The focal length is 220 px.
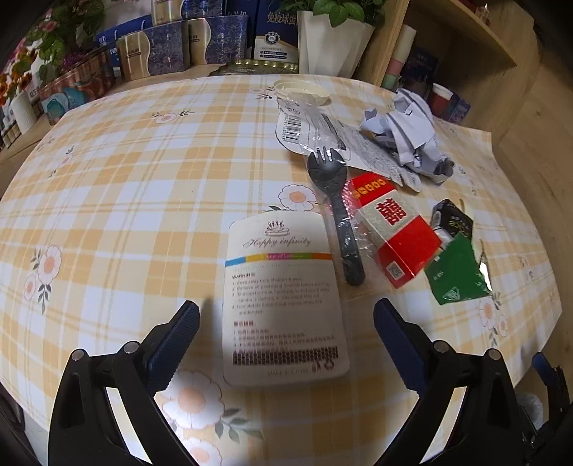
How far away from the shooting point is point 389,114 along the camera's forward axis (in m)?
0.17

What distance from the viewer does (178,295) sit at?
4.88 inches

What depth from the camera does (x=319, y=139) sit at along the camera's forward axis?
0.17 m

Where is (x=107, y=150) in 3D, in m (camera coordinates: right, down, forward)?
(-0.217, -0.108, 0.189)

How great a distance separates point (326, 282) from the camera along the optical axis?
12.9 cm

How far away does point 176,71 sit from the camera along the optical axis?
430mm

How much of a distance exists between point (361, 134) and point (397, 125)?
7.0 centimetres

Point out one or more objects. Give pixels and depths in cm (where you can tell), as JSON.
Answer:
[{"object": "green carton", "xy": [457, 272], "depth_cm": 12.4}, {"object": "clear wrapper", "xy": [314, 128]}, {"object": "checked tablecloth", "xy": [125, 215], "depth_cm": 14.7}, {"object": "black spork", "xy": [336, 211], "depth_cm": 15.0}, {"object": "white flower pot", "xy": [329, 39]}, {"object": "white printed card", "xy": [283, 297], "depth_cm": 12.0}]

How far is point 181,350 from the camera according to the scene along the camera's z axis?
0.08 metres

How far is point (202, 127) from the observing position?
0.22 m

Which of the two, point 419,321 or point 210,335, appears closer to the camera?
point 210,335

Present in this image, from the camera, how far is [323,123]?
193mm

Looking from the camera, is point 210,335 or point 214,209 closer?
point 210,335

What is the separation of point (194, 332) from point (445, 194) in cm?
30.3

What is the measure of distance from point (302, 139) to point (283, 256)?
0.318 ft

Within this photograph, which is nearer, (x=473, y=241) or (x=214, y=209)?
(x=214, y=209)

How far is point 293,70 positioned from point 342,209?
1.809ft

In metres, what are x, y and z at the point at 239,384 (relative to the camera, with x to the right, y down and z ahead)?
(-0.023, 0.075, 0.093)
